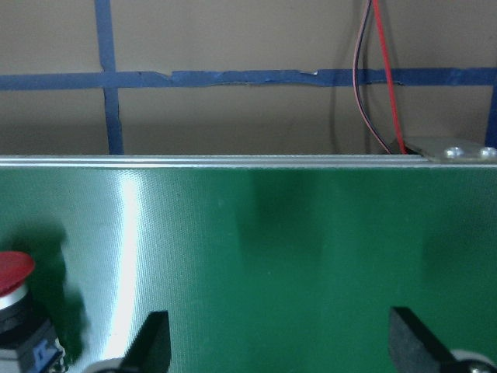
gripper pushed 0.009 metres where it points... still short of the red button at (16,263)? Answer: Yes
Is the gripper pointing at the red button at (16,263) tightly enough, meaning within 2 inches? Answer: No
